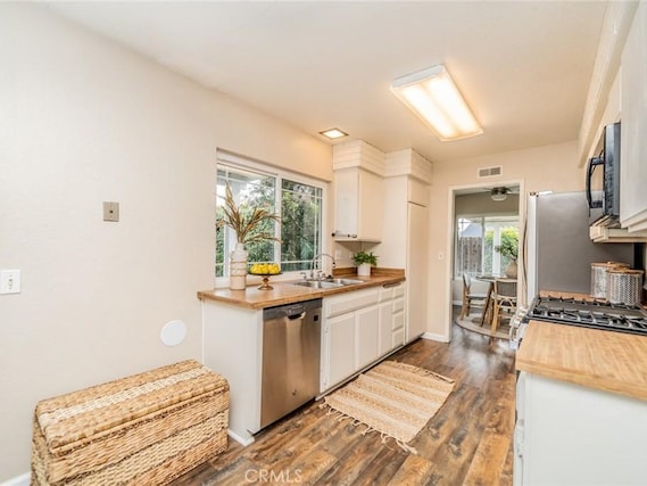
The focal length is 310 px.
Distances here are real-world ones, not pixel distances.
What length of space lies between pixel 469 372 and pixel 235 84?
3.35 meters

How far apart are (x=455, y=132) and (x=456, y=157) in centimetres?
124

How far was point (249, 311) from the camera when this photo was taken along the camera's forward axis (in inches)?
78.8

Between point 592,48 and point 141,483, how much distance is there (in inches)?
134

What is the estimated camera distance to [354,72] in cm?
213

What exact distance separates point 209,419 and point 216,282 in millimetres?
1029

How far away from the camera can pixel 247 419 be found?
2.01 meters

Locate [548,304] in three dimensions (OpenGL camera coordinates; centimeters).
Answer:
(140, -38, -189)

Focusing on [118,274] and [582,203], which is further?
[582,203]

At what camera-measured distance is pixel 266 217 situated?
268cm

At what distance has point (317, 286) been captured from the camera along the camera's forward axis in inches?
124

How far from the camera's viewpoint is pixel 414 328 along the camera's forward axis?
398 cm

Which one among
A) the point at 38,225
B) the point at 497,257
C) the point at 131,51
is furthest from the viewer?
the point at 497,257

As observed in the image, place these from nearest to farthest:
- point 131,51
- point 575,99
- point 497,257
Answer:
point 131,51, point 575,99, point 497,257

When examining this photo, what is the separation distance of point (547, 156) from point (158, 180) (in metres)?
3.98

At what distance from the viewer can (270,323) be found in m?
2.04

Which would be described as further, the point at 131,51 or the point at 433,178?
the point at 433,178

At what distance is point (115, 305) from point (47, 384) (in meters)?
0.48

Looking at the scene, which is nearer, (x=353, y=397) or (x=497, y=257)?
(x=353, y=397)

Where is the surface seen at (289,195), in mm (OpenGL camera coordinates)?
(-358, 506, -3268)

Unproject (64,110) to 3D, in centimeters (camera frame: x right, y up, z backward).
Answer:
(-142, 72, -171)

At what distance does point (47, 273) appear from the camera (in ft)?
5.41

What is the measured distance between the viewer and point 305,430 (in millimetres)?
2101
